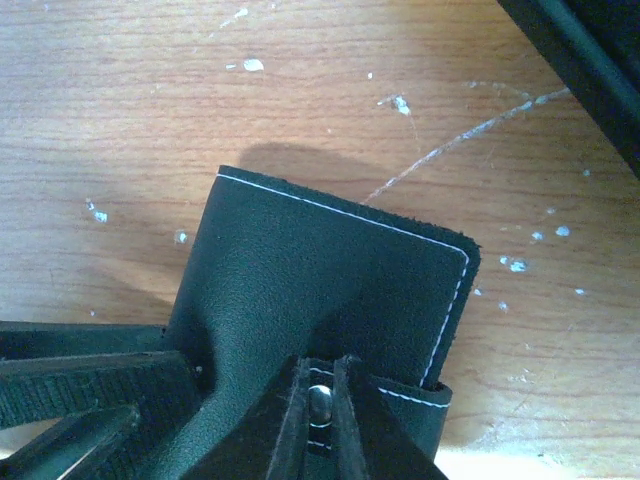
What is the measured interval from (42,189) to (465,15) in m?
0.152

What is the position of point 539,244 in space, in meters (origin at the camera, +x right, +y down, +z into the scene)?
(0.061, 0.002, 0.108)

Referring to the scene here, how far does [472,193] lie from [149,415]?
0.101m

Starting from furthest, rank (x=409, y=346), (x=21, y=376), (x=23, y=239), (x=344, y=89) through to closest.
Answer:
1. (x=23, y=239)
2. (x=344, y=89)
3. (x=409, y=346)
4. (x=21, y=376)

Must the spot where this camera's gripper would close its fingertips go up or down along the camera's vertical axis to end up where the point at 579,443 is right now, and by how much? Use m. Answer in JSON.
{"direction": "down", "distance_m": 0.023}

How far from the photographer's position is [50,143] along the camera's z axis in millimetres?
139

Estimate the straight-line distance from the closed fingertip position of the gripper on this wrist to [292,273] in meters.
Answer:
0.026

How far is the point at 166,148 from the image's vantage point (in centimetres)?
13.0

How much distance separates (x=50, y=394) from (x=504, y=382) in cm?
11.0

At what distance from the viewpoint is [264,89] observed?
12.4 cm

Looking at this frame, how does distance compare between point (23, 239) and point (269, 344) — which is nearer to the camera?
point (269, 344)

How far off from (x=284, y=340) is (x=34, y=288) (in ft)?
0.328

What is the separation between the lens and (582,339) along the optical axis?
0.105 metres

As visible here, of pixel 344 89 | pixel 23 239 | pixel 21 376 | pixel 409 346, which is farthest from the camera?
pixel 23 239

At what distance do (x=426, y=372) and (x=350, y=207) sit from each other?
0.148 feet

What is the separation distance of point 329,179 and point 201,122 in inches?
1.85

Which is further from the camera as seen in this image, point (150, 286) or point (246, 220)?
point (150, 286)

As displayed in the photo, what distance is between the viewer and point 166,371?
0.092m

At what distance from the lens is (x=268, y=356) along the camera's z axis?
102 mm

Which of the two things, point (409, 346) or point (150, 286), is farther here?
point (150, 286)

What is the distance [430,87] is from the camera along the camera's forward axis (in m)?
0.114

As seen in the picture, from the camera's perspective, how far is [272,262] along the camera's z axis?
10.2 centimetres

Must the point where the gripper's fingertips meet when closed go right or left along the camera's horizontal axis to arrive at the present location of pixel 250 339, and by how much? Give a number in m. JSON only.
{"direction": "left", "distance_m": 0.020}

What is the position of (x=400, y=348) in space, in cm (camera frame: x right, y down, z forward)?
(2.0, 2.7, 9.7)

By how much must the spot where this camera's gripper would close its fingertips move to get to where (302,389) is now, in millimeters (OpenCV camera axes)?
(-5, -3, -18)

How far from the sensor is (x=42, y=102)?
14.0cm

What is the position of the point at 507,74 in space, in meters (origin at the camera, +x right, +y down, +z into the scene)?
(0.054, -0.047, 0.111)
